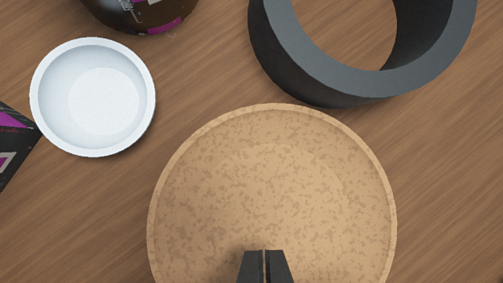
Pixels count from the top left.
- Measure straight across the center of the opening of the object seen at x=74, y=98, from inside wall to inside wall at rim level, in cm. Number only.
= 4.9
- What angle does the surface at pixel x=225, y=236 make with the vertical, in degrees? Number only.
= 90
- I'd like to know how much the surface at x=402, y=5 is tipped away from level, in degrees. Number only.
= 90
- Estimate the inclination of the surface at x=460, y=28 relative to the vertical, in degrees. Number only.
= 90
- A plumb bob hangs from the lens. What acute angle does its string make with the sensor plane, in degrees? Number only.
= 83
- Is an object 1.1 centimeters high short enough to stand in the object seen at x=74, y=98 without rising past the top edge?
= yep
